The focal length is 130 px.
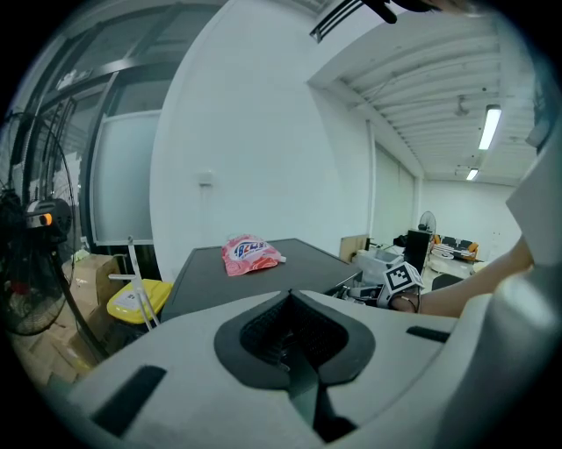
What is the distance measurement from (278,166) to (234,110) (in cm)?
54.4

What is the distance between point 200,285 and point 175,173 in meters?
0.776

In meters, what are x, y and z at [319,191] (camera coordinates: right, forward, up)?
(0.323, 1.208, 0.308)

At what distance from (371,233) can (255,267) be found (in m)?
1.845

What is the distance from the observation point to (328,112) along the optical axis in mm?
1127

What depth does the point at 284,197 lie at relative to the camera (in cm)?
106.2

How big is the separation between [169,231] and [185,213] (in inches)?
6.72

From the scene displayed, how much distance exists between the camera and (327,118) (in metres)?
1.129

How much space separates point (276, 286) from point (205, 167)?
2.796 feet

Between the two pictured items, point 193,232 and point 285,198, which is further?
point 285,198

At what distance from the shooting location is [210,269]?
41.3cm

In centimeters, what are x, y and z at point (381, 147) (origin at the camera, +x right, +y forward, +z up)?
(179.5, 194.4, 142.5)

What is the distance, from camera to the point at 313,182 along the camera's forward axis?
116.1 centimetres

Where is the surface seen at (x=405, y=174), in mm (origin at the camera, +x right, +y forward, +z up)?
(3169, 2664, 1327)

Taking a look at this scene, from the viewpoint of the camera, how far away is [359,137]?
1400 millimetres

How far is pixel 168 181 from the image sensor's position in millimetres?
668

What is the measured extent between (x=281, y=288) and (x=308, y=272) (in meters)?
0.127

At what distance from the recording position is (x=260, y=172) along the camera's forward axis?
938 mm

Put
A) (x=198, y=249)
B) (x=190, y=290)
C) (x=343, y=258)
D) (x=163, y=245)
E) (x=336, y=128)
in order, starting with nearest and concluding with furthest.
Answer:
(x=190, y=290) → (x=198, y=249) → (x=163, y=245) → (x=336, y=128) → (x=343, y=258)

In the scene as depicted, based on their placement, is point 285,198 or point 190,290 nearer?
point 190,290

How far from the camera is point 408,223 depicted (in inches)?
127.10

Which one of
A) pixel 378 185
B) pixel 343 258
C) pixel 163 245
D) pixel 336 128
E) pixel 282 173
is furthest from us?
pixel 378 185

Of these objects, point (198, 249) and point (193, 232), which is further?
point (193, 232)
